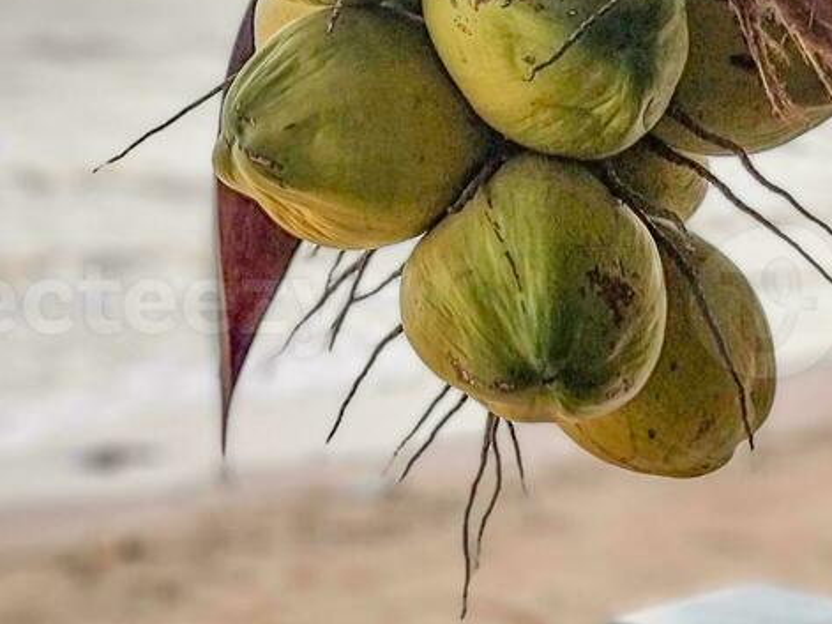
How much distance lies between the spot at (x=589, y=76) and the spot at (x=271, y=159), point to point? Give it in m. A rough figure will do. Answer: 0.2 metres.
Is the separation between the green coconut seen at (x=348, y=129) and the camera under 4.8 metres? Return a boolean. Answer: True
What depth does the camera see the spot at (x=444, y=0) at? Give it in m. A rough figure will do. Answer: 2.2 metres.
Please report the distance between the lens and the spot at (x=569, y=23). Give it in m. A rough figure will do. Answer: 2.1 metres.
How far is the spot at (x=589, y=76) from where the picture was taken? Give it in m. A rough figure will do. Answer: 2.1 metres.
